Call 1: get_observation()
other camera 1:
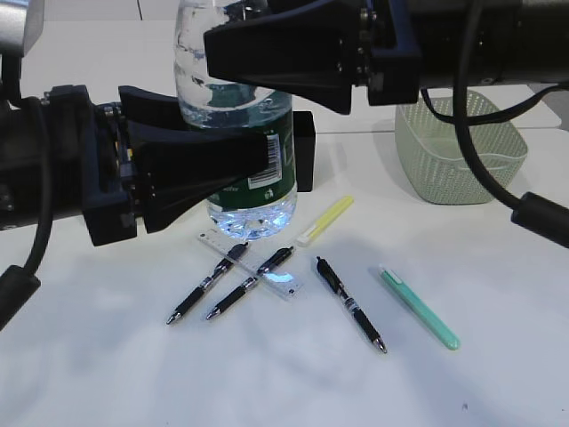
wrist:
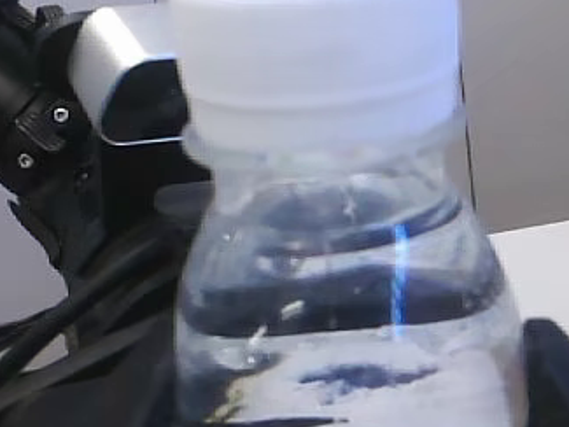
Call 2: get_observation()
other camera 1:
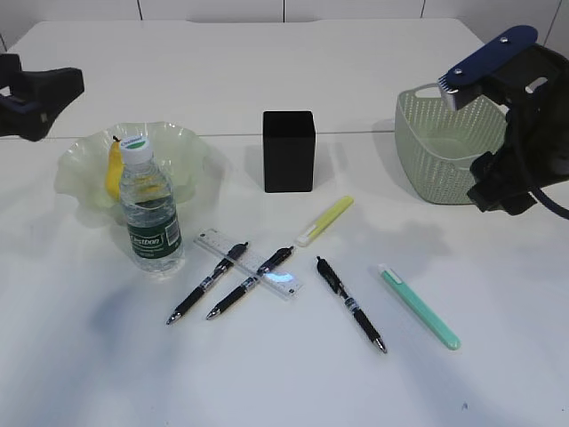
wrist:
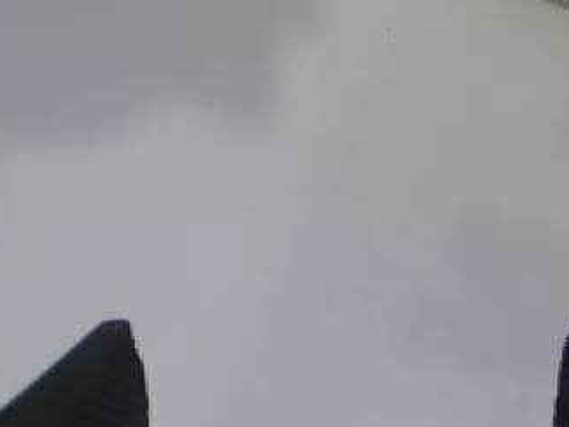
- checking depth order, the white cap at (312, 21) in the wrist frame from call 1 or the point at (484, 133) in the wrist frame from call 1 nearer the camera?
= white cap at (312, 21) in the wrist frame from call 1
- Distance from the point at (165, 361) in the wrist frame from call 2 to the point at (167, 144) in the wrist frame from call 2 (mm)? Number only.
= 70
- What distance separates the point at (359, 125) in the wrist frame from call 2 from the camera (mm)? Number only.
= 302
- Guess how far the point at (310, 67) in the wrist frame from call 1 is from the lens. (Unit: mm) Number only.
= 98
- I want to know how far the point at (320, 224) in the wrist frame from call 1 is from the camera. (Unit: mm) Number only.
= 106
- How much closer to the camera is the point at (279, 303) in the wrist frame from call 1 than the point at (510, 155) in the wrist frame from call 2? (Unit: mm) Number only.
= 212
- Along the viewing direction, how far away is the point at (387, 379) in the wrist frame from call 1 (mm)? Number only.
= 105
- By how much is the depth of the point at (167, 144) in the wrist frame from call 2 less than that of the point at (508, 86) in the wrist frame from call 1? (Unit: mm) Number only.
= 1018
